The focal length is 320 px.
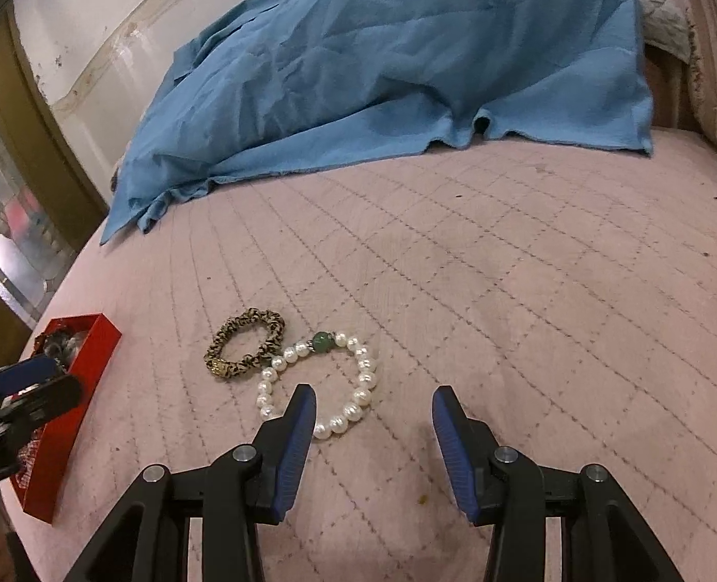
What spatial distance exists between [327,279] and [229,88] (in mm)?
368

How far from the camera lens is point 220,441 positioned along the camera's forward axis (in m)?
0.158

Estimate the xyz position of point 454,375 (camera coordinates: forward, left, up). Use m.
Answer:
(0.146, -0.047, -0.041)

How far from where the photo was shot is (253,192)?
391mm

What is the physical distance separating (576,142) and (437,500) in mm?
352

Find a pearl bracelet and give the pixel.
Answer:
(322, 382)

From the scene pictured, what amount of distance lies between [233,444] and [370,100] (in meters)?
0.394

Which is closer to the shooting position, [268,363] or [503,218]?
[268,363]

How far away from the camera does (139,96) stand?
0.699m

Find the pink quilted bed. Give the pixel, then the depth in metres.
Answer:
[533, 274], 0.169 metres

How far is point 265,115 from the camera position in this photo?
1.270ft

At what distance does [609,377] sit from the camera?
112 mm

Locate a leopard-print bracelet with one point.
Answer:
(244, 349)

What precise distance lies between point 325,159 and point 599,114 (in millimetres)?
349

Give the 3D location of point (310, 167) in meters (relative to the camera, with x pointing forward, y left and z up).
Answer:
(0.373, 0.061, 0.155)

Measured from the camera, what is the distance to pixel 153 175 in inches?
19.15

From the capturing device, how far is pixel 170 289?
11.55 inches

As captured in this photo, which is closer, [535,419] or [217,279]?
[535,419]

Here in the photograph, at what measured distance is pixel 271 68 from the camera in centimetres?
34.0

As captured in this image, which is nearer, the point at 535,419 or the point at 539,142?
the point at 535,419
